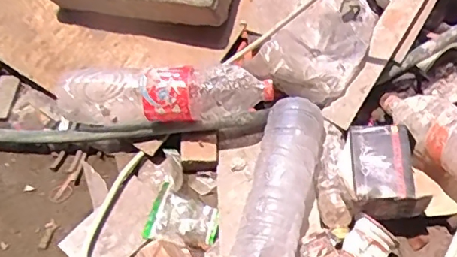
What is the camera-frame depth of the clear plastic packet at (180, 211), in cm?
78.8
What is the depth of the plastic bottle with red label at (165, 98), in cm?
80.2
